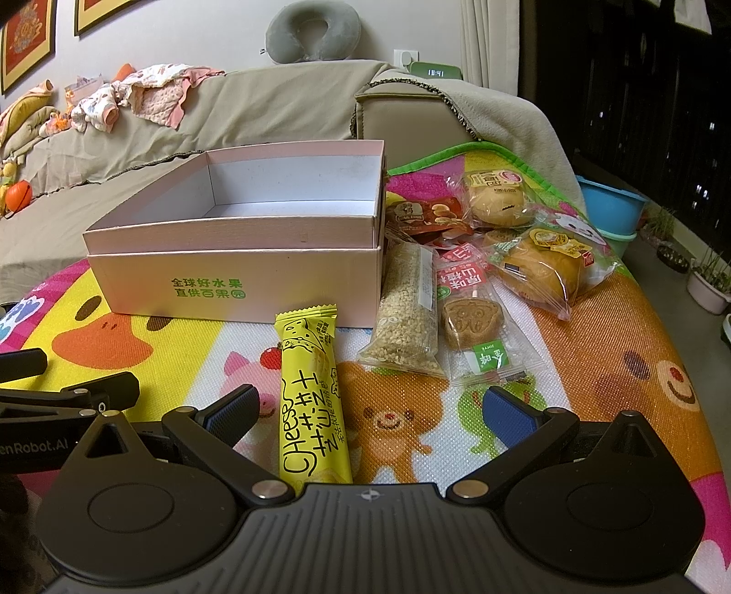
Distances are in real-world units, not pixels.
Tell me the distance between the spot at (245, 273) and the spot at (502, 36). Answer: 0.795 m
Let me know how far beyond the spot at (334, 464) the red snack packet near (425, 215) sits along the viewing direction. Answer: 0.173 m
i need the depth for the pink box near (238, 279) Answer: 0.175 m
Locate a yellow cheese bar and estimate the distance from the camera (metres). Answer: (311, 398), 0.131 m
